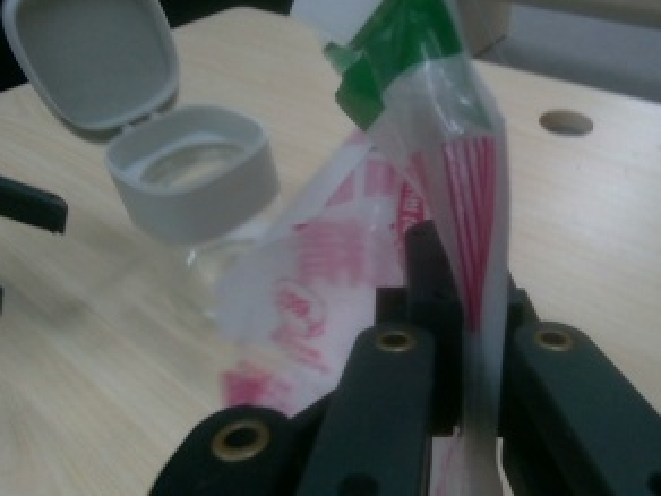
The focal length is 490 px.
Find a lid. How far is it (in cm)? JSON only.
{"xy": [82, 14], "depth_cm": 23.9}
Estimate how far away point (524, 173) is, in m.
0.403
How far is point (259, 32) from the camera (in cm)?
66.5
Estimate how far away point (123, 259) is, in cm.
34.3
